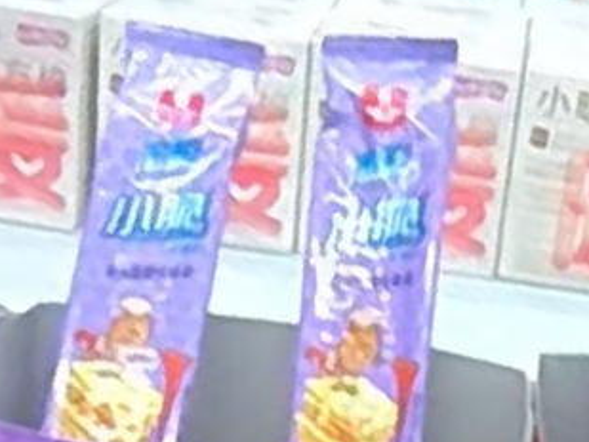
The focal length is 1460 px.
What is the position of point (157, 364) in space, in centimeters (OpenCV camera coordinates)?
(-4.2, 4.4, 45.3)

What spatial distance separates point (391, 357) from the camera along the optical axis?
441 millimetres

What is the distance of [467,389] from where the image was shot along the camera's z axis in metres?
0.448

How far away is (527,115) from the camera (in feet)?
2.494

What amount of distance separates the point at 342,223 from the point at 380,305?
0.093 ft

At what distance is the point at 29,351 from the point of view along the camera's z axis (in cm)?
45.9

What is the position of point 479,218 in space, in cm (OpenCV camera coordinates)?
(10.0, -0.2, 79.0)

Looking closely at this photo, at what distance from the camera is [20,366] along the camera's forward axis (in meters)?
0.458

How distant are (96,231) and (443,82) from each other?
0.381ft

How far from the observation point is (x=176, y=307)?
1.477ft

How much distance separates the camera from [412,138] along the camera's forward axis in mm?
452

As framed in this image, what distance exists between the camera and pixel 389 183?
450 millimetres

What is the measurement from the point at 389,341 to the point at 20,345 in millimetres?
113

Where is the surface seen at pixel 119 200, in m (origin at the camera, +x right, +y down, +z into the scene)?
(-0.053, -0.006, 0.457)

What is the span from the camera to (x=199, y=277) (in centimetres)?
45.3
